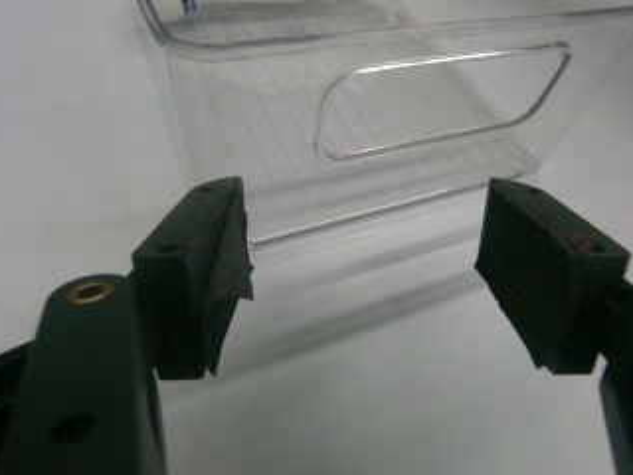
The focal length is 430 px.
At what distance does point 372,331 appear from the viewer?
5.61 inches

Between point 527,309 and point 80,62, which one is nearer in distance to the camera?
point 527,309

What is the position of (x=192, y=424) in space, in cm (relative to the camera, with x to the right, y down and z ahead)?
(-3.4, 5.2, 12.2)

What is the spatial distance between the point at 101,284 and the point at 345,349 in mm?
82

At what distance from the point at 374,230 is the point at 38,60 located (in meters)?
0.17

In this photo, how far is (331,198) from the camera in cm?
17.1

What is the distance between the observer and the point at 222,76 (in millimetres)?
206

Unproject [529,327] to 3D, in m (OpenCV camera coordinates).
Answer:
(0.045, 0.019, 0.088)

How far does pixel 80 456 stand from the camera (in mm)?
48

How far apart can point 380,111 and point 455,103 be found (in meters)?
0.04

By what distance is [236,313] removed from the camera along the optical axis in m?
0.14

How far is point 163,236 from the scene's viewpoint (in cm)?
8.0

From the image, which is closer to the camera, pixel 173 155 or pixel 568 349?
pixel 568 349

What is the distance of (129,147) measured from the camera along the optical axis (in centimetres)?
17.6

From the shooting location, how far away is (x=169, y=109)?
0.19 m

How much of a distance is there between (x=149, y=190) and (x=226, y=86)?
68 millimetres

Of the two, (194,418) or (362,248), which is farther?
(362,248)
